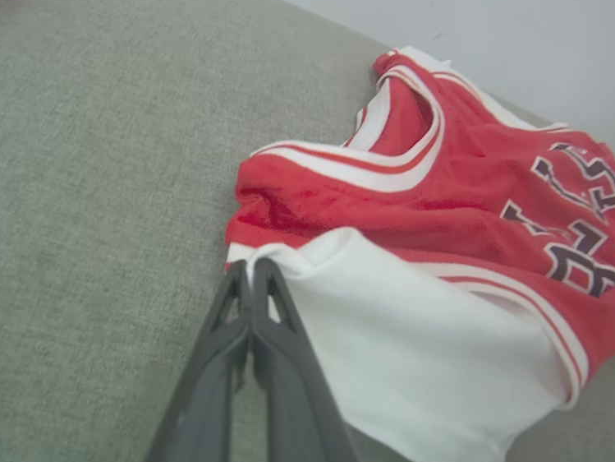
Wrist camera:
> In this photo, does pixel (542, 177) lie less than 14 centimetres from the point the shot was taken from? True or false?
false
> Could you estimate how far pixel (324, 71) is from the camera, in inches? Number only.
11.1
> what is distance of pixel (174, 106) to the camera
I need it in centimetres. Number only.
19.0
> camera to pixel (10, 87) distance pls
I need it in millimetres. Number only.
154
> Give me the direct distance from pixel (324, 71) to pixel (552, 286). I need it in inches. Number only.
7.5
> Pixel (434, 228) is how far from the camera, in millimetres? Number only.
188
